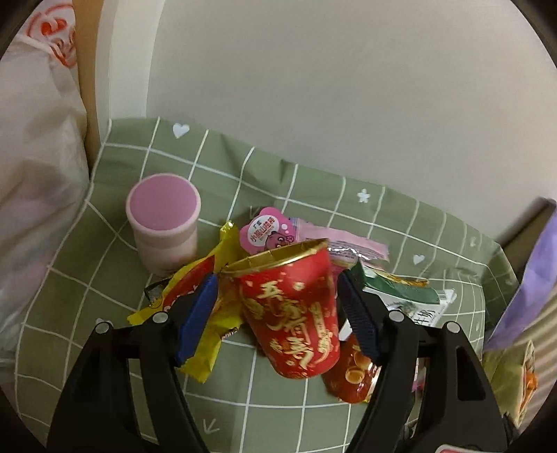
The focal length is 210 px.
Prompt: Find a pink cup. Give the pixel, then the depth in centimetres.
Response: (164, 223), 11.1 cm

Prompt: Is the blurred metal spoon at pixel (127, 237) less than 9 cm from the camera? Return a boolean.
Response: I don't see a blurred metal spoon.

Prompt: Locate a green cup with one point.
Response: I don't see any green cup in this image.

Prompt: At which pixel can you see the pink lid, and how far away, in centimetres?
Response: (163, 203), 11.7 cm

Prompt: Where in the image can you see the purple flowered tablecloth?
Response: I can't find the purple flowered tablecloth in this picture.

Prompt: At which pixel can you see the green checked cloth, and how far away, in centimetres?
Response: (104, 272), 12.4 cm

Prompt: Is it more than 6 cm from the camera to the yellow wrapper at pixel (209, 335)? Return a boolean.
Response: true

